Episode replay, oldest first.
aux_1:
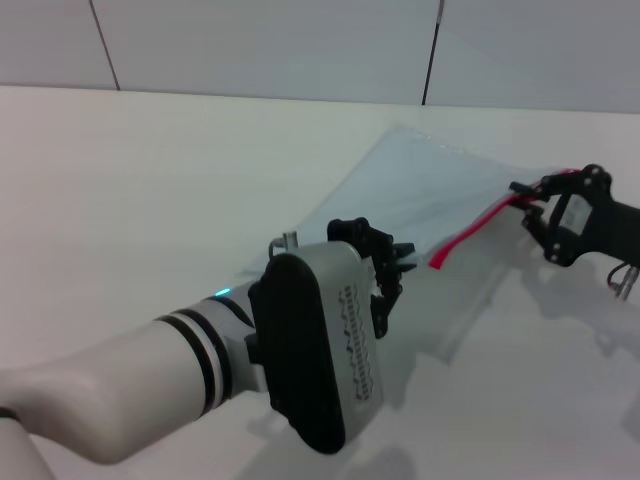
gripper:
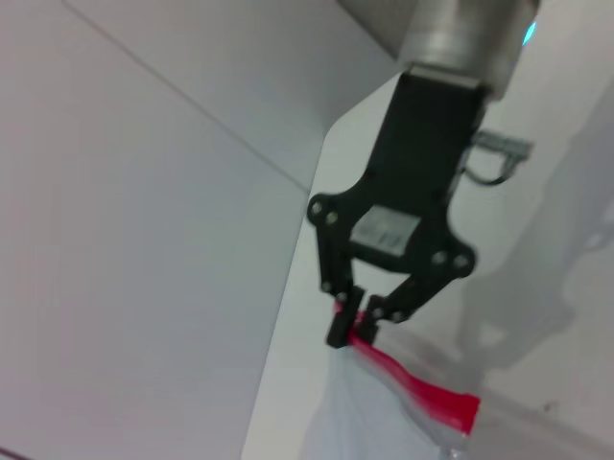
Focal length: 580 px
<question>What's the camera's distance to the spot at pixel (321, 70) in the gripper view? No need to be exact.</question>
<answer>about 0.80 metres</answer>
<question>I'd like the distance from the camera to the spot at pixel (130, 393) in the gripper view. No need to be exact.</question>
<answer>about 0.48 metres</answer>
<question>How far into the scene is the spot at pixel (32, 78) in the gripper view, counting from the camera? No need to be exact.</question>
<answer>about 0.51 metres</answer>
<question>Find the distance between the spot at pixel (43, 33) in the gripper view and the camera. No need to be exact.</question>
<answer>about 0.54 metres</answer>
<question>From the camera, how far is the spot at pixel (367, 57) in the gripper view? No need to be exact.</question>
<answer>about 0.87 metres</answer>
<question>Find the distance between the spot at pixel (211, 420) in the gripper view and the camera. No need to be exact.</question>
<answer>about 0.53 metres</answer>
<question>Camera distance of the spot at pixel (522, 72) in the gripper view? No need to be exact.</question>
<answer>about 0.53 metres</answer>
